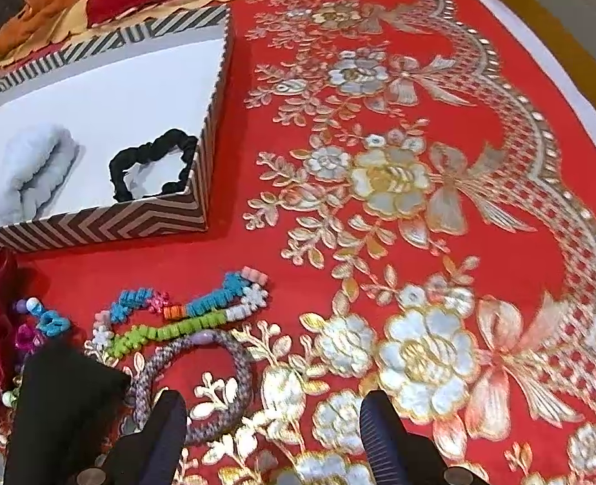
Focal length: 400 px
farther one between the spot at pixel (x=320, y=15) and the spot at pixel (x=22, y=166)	The spot at pixel (x=320, y=15).
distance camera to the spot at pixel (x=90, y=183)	0.256 m.
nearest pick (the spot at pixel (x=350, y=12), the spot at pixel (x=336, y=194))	The spot at pixel (x=336, y=194).
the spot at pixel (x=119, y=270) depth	0.218 m.
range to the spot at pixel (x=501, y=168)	0.229 m.
